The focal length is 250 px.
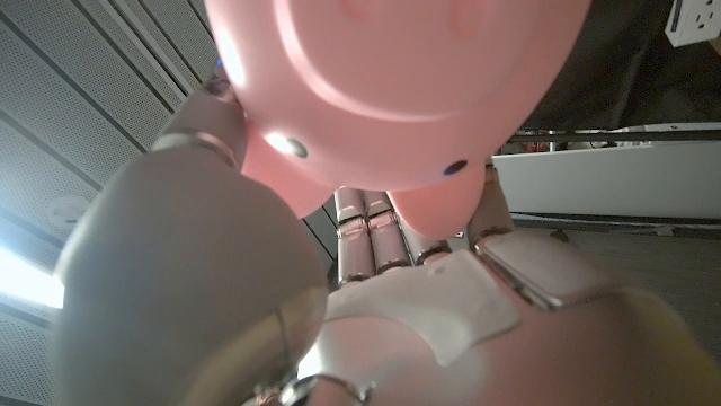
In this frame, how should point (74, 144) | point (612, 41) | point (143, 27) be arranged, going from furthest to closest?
1. point (143, 27)
2. point (74, 144)
3. point (612, 41)

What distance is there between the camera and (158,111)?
106.7cm

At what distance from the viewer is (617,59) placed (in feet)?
1.761

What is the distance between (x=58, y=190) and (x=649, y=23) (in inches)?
64.65

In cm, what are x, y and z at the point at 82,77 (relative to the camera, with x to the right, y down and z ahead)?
(-95.8, -42.7, 88.2)

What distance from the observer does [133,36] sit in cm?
99.3

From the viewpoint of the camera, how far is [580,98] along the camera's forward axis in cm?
60.7

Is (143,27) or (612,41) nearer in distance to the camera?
(612,41)

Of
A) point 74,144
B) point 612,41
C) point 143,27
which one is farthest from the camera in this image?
point 143,27

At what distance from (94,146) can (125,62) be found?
0.321 meters

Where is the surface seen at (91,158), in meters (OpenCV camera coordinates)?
(-0.963, -0.172, 0.917)

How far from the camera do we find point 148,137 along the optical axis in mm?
1044

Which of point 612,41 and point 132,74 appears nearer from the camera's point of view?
point 612,41

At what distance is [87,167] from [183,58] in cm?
58.0

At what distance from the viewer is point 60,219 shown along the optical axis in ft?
2.810

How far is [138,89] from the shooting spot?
100.8 cm

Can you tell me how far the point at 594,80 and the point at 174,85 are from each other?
58.19 inches

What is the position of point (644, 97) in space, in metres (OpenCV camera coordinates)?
(0.632, -0.224, 0.547)

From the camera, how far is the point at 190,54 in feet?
3.861

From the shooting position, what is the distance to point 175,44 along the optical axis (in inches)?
44.08

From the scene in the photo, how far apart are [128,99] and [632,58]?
154.5 cm

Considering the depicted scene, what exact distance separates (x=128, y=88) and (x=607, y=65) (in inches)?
59.67
